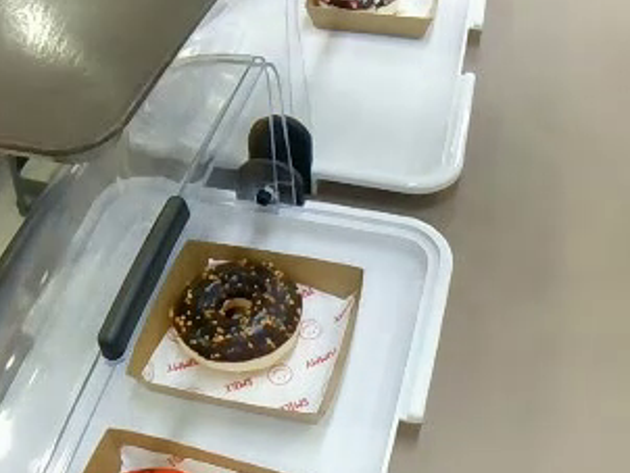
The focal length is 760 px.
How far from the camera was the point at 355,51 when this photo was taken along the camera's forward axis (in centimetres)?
80.7

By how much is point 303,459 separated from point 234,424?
0.05m

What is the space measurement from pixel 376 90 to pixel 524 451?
404 mm

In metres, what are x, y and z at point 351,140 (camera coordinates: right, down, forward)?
(0.034, -0.090, 0.701)

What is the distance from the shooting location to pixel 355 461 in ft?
1.57

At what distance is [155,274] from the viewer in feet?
1.15

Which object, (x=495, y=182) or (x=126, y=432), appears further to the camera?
(x=495, y=182)

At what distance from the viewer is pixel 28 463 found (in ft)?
1.57

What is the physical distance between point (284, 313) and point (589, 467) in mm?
243

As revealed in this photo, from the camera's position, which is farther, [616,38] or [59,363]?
[616,38]

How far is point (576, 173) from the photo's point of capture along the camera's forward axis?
0.68 m

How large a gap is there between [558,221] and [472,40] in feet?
0.93

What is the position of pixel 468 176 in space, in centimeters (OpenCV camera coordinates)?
(13.9, -5.7, 67.6)

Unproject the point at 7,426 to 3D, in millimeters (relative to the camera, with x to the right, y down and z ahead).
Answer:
(-220, 131, 494)

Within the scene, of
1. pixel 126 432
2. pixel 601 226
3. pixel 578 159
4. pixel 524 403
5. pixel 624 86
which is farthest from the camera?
pixel 624 86

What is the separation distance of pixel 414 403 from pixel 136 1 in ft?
1.11

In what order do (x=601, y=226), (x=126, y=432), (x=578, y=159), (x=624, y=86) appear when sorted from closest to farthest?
1. (x=126, y=432)
2. (x=601, y=226)
3. (x=578, y=159)
4. (x=624, y=86)

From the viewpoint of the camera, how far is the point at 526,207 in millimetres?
652

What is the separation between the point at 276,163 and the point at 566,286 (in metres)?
0.25

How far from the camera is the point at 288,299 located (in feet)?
1.79

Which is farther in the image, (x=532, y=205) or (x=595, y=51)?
(x=595, y=51)

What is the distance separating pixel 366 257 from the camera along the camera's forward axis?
59.6cm

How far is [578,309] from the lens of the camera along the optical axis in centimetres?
57.7
